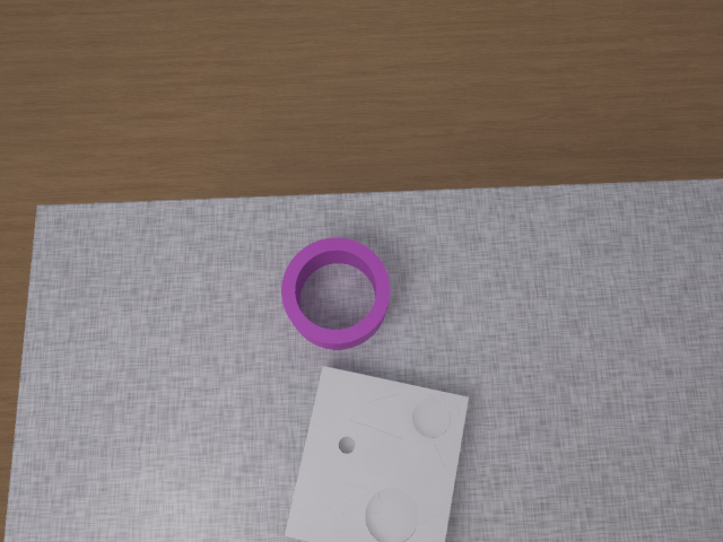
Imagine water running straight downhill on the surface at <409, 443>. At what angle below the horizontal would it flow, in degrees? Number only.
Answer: 0
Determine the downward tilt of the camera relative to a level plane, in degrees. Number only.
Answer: 76
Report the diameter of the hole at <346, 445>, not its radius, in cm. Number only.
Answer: 1.5
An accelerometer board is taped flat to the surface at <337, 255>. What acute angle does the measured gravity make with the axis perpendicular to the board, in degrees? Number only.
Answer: 89
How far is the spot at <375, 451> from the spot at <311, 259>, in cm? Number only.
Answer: 18.6
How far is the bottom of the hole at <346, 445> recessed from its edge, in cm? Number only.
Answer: 1.0
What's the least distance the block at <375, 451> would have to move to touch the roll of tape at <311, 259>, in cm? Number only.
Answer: 1.9
